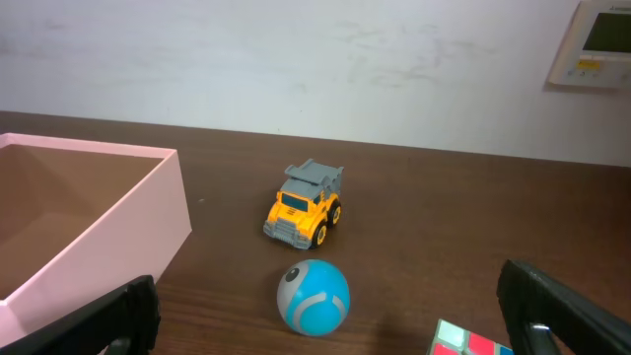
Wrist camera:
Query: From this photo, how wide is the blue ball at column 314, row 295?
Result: Roughly 5.6 cm.
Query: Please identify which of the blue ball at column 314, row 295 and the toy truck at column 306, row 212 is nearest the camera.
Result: The nearer one is the blue ball.
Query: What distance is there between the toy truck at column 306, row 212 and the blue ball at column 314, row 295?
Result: My estimate is 11.2 cm.
